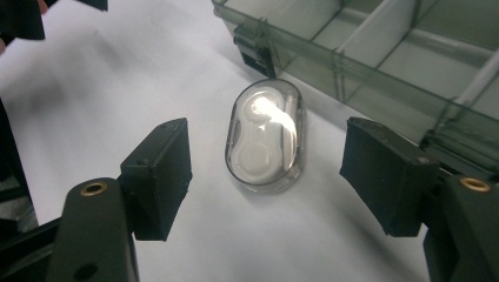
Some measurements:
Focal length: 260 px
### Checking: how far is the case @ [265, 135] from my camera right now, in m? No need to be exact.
0.13 m.

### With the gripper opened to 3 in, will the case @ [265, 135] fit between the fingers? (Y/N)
Y.

